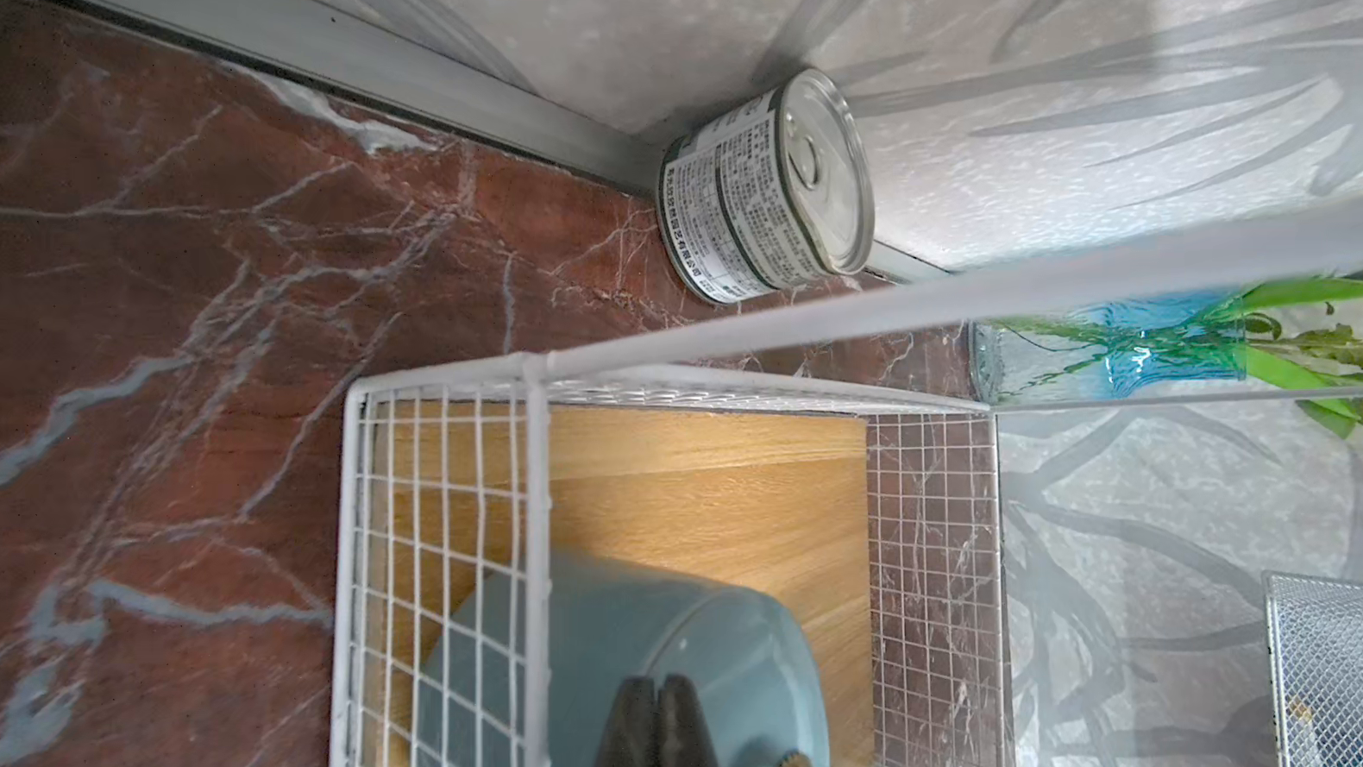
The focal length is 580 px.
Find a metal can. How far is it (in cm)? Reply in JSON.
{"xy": [766, 191], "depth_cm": 20.9}
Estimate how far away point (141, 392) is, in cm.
12.2
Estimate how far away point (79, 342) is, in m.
0.116
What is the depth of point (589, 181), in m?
0.220
